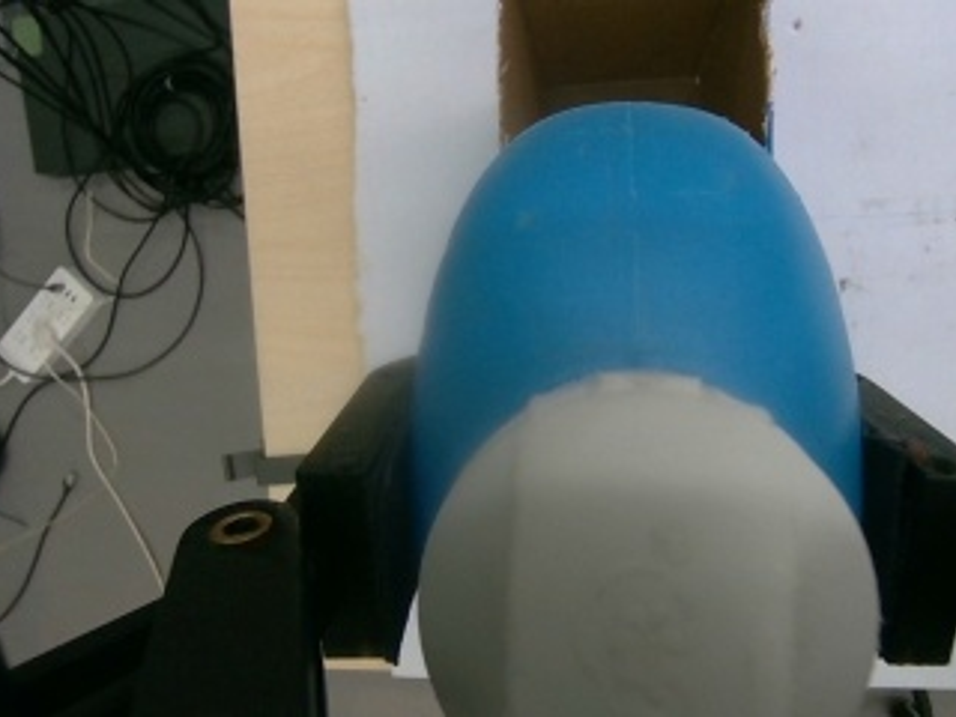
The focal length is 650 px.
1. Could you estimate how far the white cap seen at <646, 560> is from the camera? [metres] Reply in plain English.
The distance between the lens and the white cap seen at <646, 560> is 0.052 metres.
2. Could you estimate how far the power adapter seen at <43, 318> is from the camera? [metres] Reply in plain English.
The distance between the lens and the power adapter seen at <43, 318> is 1.178 metres.
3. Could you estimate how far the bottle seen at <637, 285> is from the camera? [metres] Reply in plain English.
The distance between the lens and the bottle seen at <637, 285> is 0.065 metres.
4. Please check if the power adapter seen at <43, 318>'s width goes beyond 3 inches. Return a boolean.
True
